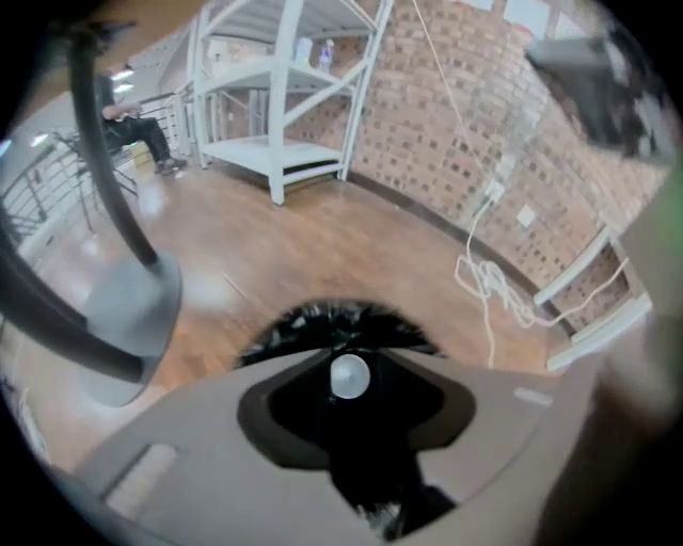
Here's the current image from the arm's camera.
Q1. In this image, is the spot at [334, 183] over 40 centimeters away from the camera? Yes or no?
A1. Yes

